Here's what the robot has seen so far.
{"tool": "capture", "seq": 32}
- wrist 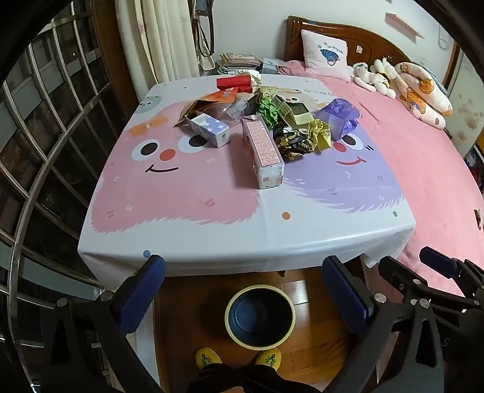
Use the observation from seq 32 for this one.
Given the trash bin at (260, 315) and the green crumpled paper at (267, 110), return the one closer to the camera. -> green crumpled paper
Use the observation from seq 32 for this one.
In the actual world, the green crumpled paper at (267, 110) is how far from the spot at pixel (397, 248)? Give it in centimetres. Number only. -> 43.2
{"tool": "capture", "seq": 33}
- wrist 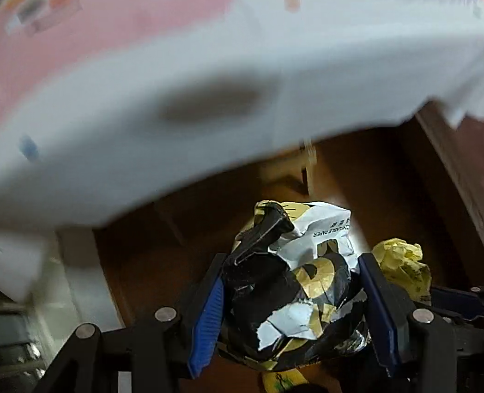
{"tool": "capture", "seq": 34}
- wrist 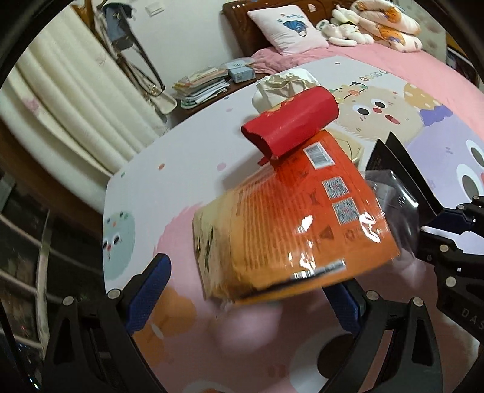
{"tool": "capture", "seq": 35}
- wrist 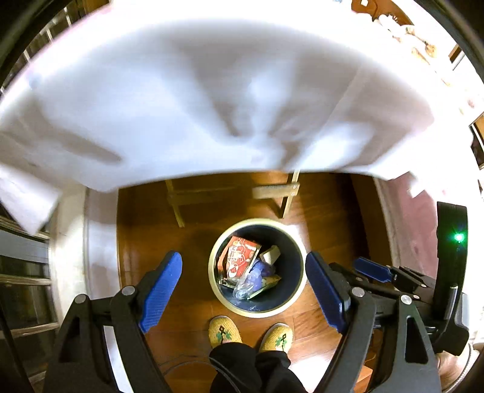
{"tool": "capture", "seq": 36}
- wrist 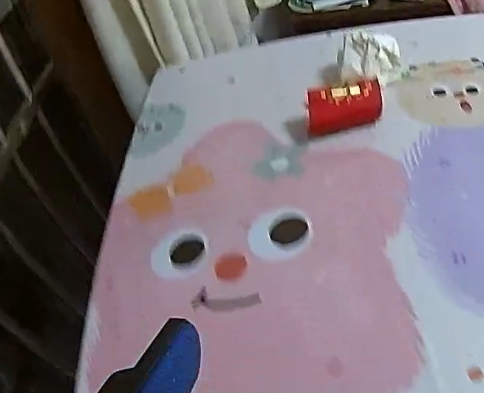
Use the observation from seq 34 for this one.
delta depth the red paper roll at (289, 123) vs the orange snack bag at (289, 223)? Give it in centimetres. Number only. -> 3.2
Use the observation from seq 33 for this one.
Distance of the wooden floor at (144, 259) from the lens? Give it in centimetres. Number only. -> 76.1
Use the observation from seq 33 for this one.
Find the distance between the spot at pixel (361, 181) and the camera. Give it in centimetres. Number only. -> 81.8
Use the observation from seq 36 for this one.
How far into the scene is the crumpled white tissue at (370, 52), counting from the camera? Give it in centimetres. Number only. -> 55.4
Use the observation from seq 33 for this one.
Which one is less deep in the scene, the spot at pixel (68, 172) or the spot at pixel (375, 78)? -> spot at pixel (68, 172)
